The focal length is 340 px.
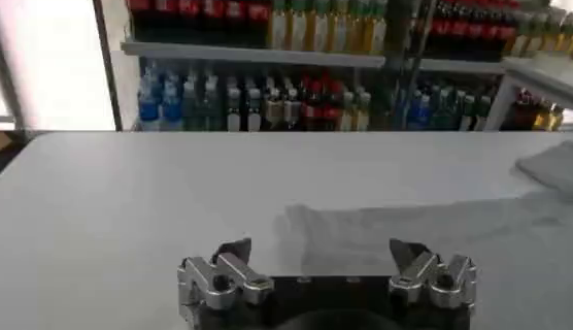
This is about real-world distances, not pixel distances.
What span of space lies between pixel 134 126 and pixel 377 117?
926 millimetres

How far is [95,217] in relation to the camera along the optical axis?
30.7cm

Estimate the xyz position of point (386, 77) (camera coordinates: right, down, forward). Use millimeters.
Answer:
(377, -326, 1253)

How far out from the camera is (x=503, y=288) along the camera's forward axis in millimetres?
270

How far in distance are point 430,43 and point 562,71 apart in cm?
43.9

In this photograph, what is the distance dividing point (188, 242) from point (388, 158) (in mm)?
276

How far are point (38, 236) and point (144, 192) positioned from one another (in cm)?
9.0

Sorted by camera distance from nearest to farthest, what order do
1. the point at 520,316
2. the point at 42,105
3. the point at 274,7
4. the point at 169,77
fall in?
the point at 520,316
the point at 274,7
the point at 169,77
the point at 42,105

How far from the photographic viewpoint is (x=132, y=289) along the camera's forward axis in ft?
0.811

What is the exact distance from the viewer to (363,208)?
34.7 centimetres

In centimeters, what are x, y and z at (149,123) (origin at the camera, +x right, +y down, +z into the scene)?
(-47.3, -14.5, 120.0)

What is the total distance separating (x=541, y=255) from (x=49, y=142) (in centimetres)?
53.6

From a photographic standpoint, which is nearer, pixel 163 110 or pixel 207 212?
pixel 207 212

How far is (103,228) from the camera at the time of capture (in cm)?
29.5

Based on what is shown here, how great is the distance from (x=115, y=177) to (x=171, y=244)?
12.0cm

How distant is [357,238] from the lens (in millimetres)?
309

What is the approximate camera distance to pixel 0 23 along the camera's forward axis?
1.507m

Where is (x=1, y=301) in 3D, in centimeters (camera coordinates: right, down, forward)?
(-18.7, 9.0, 23.2)

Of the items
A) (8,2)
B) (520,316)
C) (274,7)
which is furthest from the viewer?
(8,2)

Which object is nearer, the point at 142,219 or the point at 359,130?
the point at 142,219

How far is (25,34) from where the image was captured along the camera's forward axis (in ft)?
5.070

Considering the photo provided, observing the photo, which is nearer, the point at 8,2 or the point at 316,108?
the point at 316,108

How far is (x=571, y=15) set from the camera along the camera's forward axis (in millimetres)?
1450
